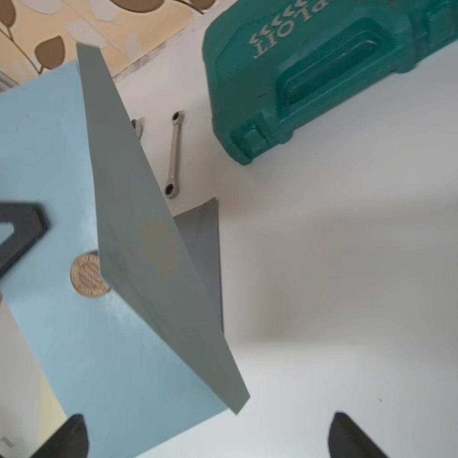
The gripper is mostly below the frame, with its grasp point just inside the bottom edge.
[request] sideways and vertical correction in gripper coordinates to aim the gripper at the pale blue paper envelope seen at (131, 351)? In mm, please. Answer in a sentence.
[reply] Move 48 mm to the left and 50 mm down.
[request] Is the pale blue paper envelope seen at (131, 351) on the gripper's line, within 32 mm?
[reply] No
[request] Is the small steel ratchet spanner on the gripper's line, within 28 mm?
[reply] No
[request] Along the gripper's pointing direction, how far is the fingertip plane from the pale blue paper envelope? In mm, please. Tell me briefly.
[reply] 90 mm or so.
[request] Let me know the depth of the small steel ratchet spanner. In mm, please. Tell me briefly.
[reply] Roughly 424 mm.
